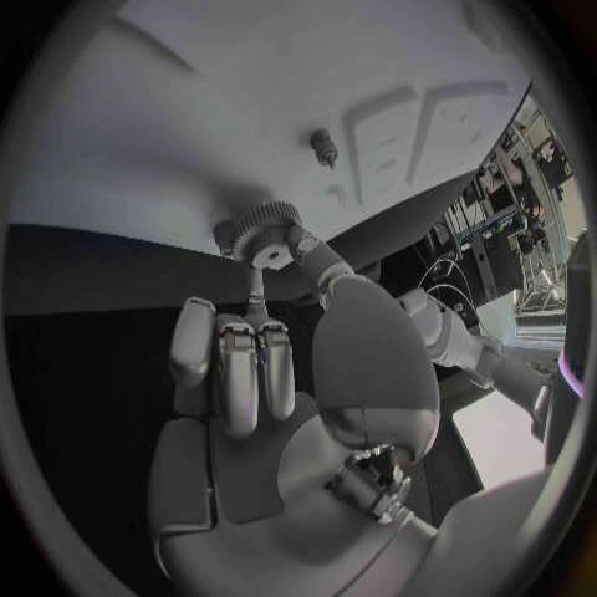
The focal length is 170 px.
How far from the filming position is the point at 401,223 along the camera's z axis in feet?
1.001

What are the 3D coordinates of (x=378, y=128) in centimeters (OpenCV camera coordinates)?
(5.7, -9.1, 8.2)

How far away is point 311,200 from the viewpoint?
0.153 metres

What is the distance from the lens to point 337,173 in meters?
0.127

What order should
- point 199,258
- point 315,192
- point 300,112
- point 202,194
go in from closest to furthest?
point 300,112
point 202,194
point 315,192
point 199,258

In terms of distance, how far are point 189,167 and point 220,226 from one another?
0.058 m

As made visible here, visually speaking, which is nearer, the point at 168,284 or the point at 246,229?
the point at 246,229

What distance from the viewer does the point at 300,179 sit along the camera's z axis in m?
0.123

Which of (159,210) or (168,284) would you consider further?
(168,284)

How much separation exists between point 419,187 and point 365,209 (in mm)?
88

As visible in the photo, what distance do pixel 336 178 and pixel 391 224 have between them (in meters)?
0.229

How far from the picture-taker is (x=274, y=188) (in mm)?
122

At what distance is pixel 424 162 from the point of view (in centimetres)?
12.5

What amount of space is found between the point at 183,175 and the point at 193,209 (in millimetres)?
29

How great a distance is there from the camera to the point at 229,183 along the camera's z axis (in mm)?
100

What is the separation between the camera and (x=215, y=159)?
0.080 metres

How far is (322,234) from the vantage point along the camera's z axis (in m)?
0.234

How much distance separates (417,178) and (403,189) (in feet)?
0.074

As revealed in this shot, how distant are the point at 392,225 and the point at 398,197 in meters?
0.126

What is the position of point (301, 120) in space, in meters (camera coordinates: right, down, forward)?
(0.004, -0.082, 0.076)

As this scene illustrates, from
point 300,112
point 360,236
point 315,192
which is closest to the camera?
point 300,112

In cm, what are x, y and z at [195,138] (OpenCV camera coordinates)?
(-5.1, -6.6, 6.3)

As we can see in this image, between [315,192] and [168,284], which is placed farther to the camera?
[168,284]
